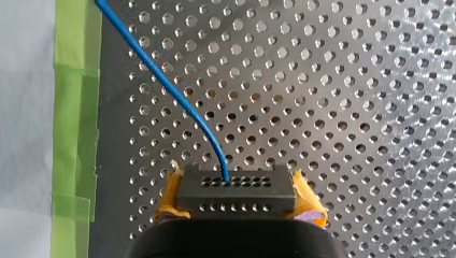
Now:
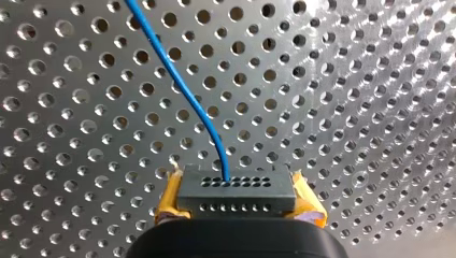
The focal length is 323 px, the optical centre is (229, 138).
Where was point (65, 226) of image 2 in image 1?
out of view
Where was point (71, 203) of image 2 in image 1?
out of view
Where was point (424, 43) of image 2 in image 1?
out of view
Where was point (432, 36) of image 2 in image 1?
out of view
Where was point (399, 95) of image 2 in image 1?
out of view
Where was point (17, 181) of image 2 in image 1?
out of view
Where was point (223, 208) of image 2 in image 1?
moved
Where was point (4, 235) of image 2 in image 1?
out of view
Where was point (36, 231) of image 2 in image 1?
out of view
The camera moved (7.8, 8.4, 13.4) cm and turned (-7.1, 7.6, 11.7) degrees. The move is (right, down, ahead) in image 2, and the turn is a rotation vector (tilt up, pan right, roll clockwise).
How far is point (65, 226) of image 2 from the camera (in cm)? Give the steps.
In image 1: out of view, so can't triangulate
Depth ≈ 23.3 cm
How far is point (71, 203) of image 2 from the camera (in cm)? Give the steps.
In image 1: out of view, so can't triangulate
Depth ≈ 22.6 cm
